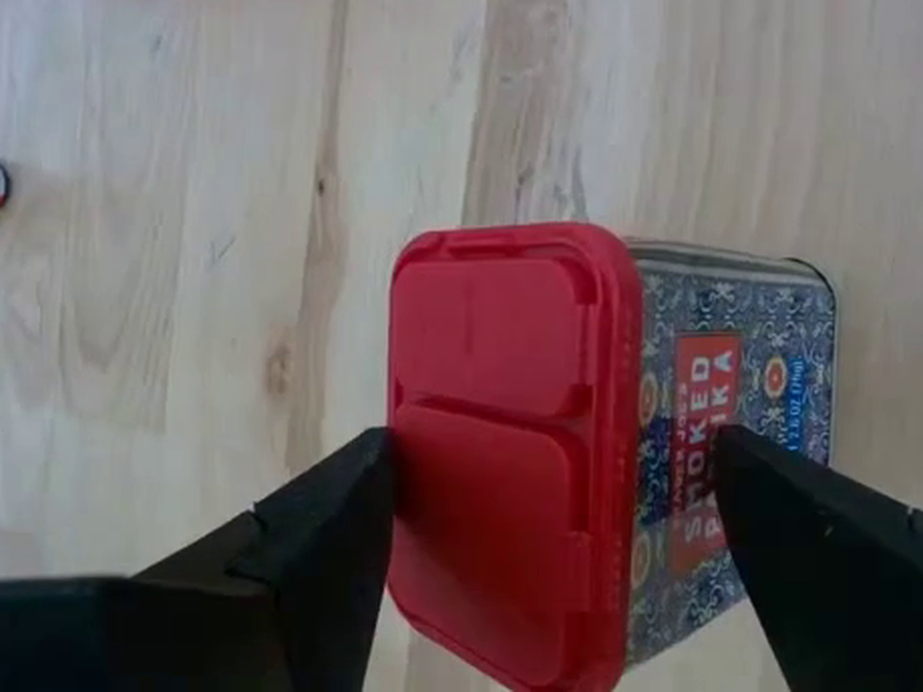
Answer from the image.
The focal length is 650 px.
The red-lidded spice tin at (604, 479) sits 29 mm from the gripper's fingertips.
